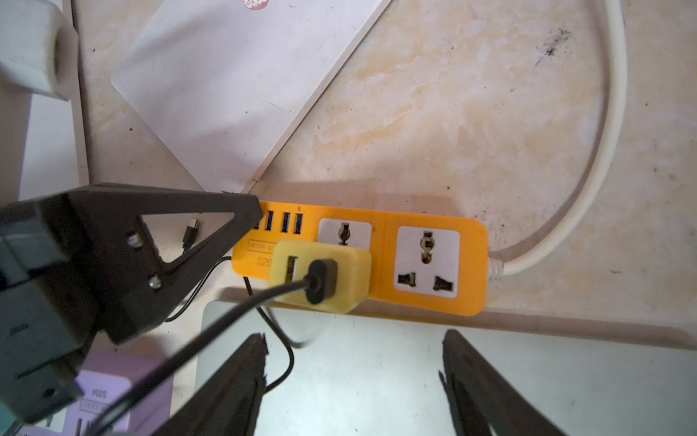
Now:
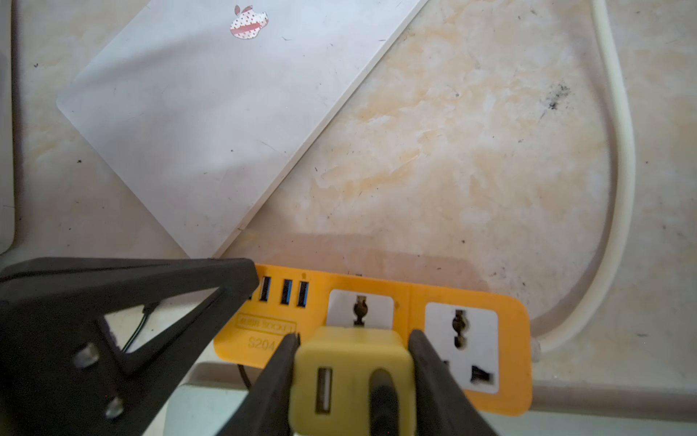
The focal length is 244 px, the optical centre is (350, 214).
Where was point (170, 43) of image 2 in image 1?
[194, 20]
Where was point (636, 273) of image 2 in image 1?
[617, 215]
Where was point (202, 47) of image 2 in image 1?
[220, 21]
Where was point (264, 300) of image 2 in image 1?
[268, 229]
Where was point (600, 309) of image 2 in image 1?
[575, 247]
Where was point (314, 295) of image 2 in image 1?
[307, 224]
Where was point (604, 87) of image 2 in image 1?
[609, 27]
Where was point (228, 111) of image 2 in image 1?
[243, 77]
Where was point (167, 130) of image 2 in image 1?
[194, 98]
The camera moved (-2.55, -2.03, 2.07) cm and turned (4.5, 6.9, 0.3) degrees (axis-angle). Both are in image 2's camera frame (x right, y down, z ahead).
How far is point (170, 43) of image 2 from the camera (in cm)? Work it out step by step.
Match in image 1: (194, 20)
Lens distortion: small, but non-square pixels can throw off triangulation
Depth by eye ≈ 21.1 cm
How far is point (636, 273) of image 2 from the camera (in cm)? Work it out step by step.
Match in image 1: (617, 215)
Lens distortion: small
Corrected for the turn = (617, 215) rotated by (-4.5, -6.9, -0.3) degrees = (560, 232)
Parallax in x = 560 − 636 = -76 px
Pixels from centre = 560 − 350 = 210 px
Depth = (focal length × move right − pixels from centre × move ahead) ÷ parallax = (244 × (-2.55) − 210 × 2.07) ÷ (-76) = (-622.2 − 434.7) ÷ (-76) = -1056.9 ÷ (-76) = 13.9 cm
